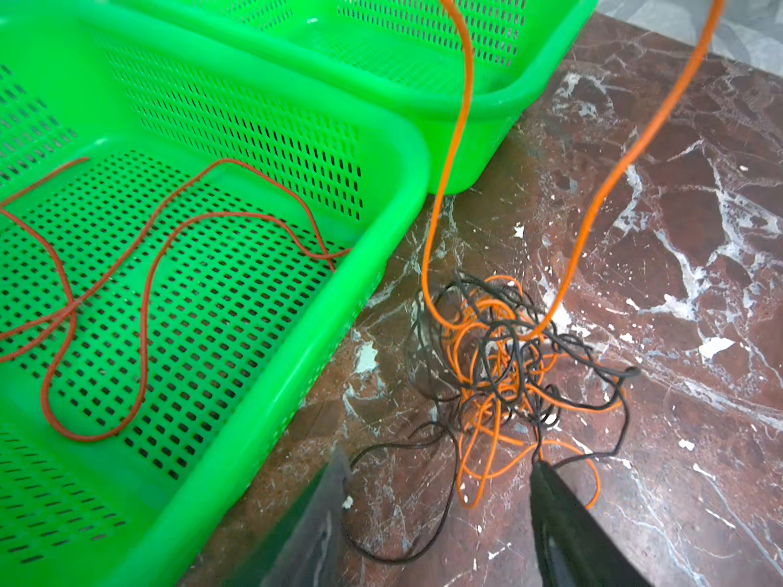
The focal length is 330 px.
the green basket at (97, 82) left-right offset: left: 28.5 cm
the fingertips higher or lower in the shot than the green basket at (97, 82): lower
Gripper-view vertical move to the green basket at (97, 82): up
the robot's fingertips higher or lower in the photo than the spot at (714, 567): higher
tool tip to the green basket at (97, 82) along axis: 26.7 cm
